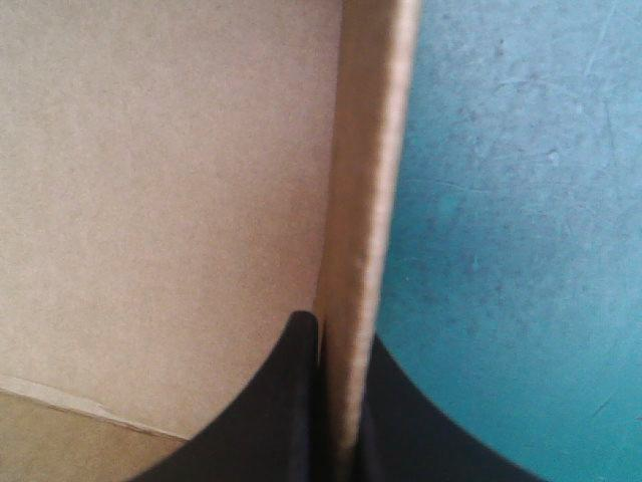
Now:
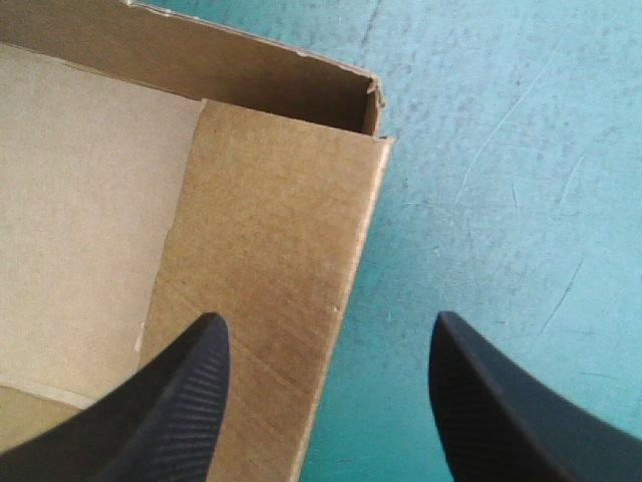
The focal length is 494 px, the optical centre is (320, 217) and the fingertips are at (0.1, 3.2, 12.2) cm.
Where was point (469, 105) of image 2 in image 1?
out of view
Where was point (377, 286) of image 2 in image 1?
[456, 217]
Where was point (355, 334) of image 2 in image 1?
[425, 290]
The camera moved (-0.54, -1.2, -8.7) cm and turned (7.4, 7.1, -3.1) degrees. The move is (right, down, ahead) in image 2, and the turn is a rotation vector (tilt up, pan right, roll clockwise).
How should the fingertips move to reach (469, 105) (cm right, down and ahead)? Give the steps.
In image 1: out of view, so can't triangulate
Estimated depth ≈ 25.3 cm
Right of the camera = (x - centre x) * depth / focal length = (469 - 320) * 25.3 / 494 = 7.6 cm
Down from the camera = (y - centre y) * depth / focal length = (105 - 217) * 25.3 / 494 = -5.7 cm
From the fingertips = (right, down, depth) - fingertips = (7.6, -5.7, 25.3) - (0.1, 3.2, 12.2) = (7.5, -8.9, 13.1) cm
Between the fingers? no
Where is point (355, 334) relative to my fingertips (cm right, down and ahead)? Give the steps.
In image 1: (425, 290)
Lens distortion: small
Without the rotation = (425, 290) rotated by (-7.4, -7.1, 3.1) degrees = (359, 359)
Parallax in y = 359 - 334 = 25 px
Pixels from centre = 359 - 217 = 142 px
Depth = (focal length * move down - pixels from centre * move ahead) / parallax = (494 * (-1.2) - 142 * (-8.7)) / 25 = (-592.8 - (-1235.4)) / 25 = 642.6 / 25 = 25.7 cm
Right of the camera = (x - centre x) * depth / focal length = (355 - 320) * 25.7 / 494 = 1.8 cm
Down from the camera = (y - centre y) * depth / focal length = (334 - 217) * 25.7 / 494 = 6.1 cm
From the fingertips = (right, down, depth) - fingertips = (1.8, 6.1, 25.7) - (0.1, 3.2, 12.2) = (1.7, 2.9, 13.5) cm
Between the fingers? no
